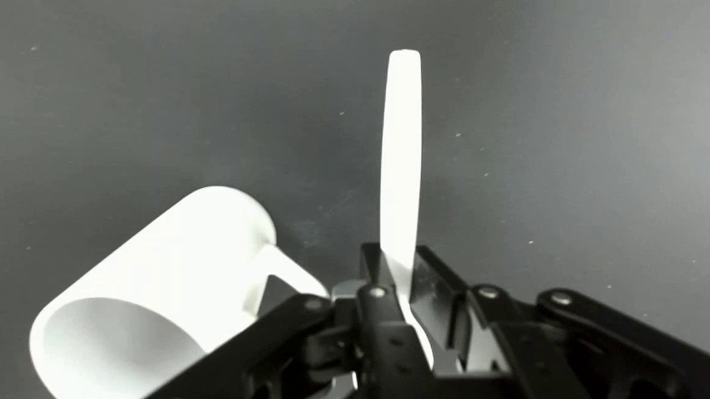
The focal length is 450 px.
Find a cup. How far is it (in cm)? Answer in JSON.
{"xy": [190, 257], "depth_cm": 19.7}
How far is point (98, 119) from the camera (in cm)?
27.8
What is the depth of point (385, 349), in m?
0.095
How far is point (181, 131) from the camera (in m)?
0.275
